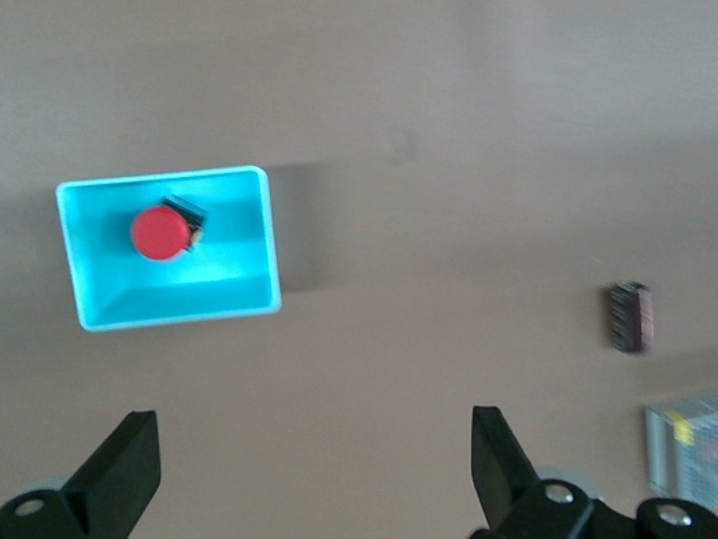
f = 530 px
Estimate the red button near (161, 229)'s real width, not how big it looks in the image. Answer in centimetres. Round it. 4 centimetres.
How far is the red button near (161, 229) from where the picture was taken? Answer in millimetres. 351 millimetres.
